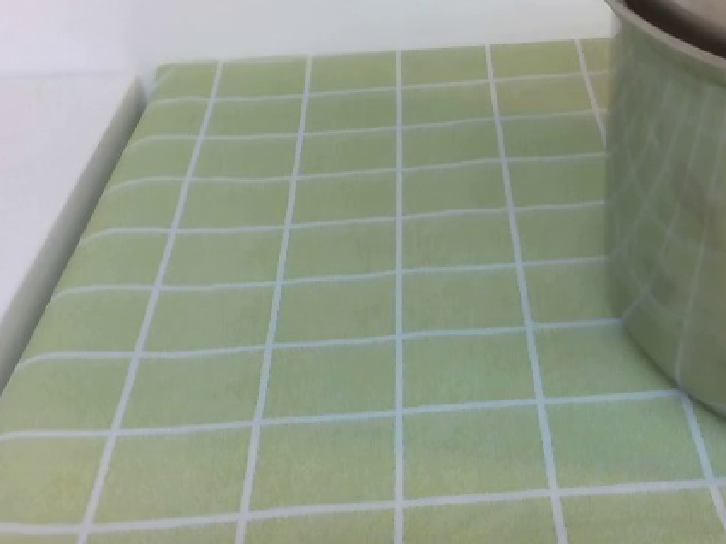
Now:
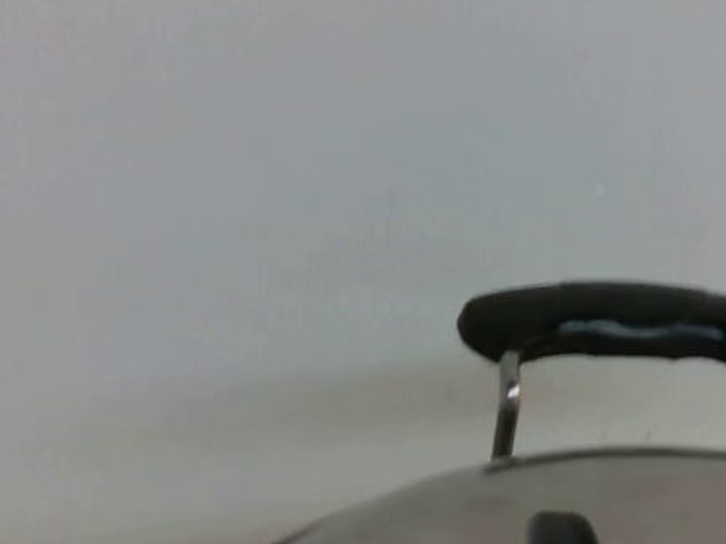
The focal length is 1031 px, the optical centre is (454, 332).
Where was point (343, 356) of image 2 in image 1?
out of view
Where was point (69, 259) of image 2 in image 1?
out of view
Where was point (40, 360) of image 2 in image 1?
out of view
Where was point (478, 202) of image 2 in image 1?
out of view
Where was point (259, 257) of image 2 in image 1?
out of view
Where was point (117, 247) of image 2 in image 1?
out of view
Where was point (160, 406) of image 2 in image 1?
out of view
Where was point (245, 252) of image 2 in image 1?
out of view
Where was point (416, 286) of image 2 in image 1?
out of view
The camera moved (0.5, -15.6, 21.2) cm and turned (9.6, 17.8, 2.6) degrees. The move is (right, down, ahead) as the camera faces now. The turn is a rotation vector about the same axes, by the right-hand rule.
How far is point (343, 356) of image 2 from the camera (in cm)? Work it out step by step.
Match in image 1: out of view, so can't triangulate
Depth ≈ 33.7 cm
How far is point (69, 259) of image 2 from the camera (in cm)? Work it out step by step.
Match in image 1: out of view, so can't triangulate
Depth ≈ 30.5 cm
